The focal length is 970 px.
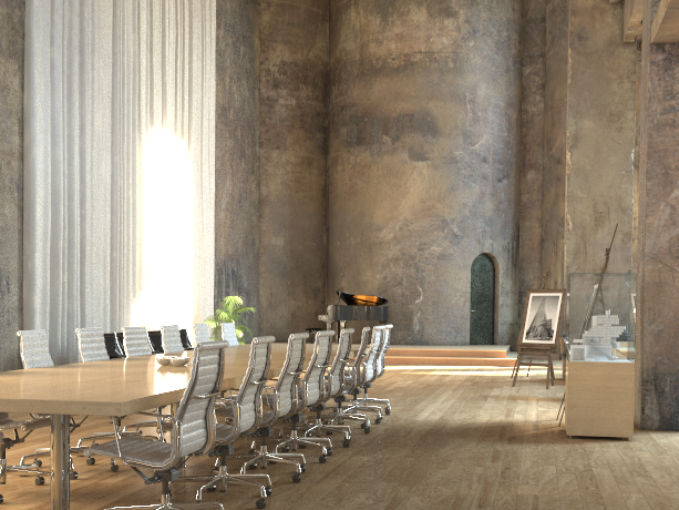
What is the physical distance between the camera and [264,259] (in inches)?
981

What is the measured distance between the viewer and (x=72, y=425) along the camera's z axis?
22.7 ft

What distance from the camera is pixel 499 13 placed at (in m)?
24.7

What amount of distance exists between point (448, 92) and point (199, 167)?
279 inches

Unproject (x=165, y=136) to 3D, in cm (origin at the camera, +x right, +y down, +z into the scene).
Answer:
(-321, -215, 1814)

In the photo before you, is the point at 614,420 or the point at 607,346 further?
the point at 607,346

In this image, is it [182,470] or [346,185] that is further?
[346,185]

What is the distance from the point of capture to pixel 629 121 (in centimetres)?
1676

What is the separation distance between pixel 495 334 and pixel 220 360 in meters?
19.9

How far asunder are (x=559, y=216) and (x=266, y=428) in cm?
1862

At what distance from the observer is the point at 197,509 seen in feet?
16.6

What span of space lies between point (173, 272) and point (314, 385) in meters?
11.2

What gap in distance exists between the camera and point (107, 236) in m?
15.7

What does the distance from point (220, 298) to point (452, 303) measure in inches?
227

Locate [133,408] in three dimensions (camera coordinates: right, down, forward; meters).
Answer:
(-0.97, 0.72, 4.49)

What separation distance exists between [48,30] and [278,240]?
38.6ft

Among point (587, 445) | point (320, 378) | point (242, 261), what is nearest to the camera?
point (320, 378)

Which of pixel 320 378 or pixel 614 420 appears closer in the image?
pixel 320 378

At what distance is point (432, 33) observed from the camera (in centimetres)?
2411

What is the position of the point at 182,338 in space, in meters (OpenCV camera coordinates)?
(-2.73, 1.45, 16.76)

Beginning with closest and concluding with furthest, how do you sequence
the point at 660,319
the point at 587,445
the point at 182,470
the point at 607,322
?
the point at 182,470, the point at 587,445, the point at 660,319, the point at 607,322

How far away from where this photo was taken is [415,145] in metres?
24.0

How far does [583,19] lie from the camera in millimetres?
17027
